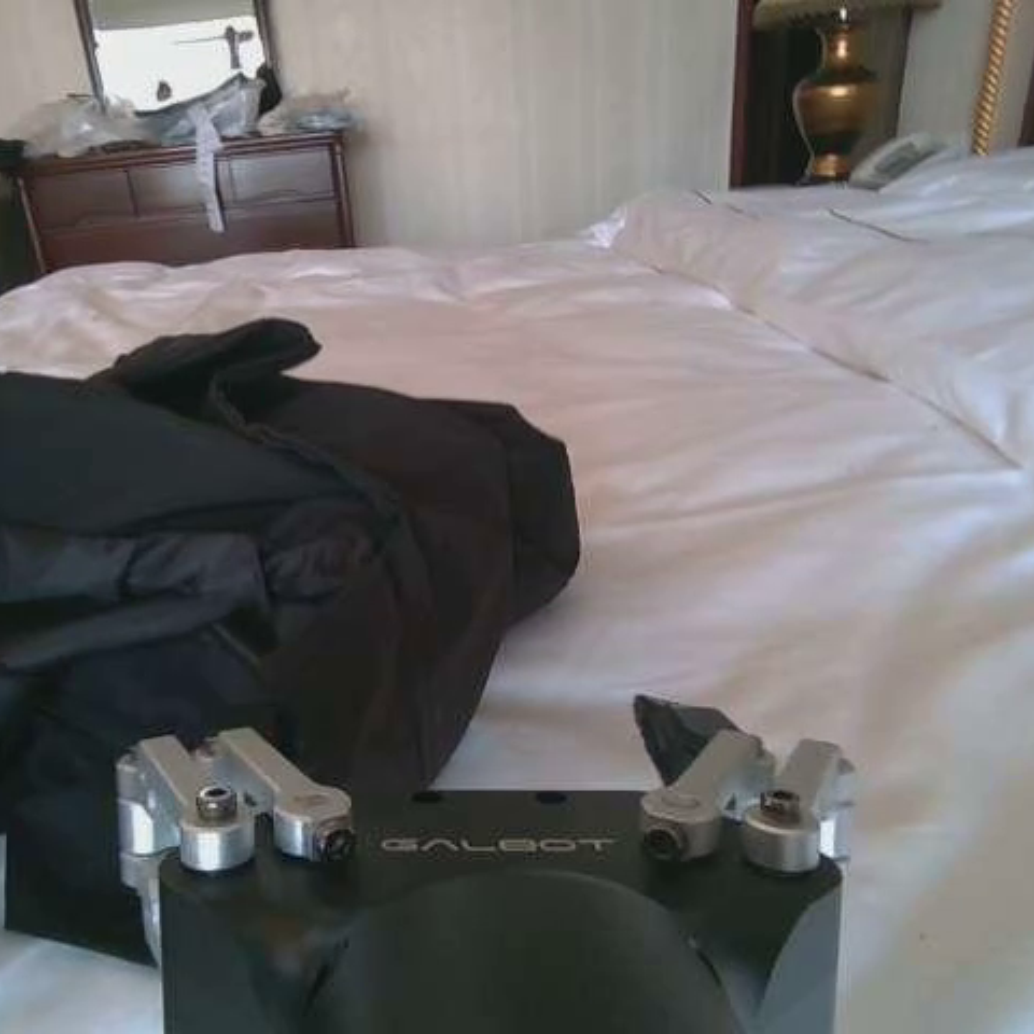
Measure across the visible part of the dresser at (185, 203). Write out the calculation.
Actual span ≈ 115.4 cm
Edge pixels: (26, 218), (348, 189)
Span in pixels = √((348 − 26)² + (218 − 189)²) = 323 px
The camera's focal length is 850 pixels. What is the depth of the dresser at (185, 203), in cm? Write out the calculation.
Distance = focal length × actual span ÷ span in pixels = 850 × 115.4 ÷ 323 = 303.7 cm
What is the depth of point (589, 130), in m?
3.368
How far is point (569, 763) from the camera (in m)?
0.278
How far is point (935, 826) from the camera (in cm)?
23.8
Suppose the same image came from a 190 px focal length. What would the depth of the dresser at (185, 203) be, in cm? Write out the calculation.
Distance = focal length × actual span ÷ span in pixels = 190 × 115.4 ÷ 323 = 67.9 cm
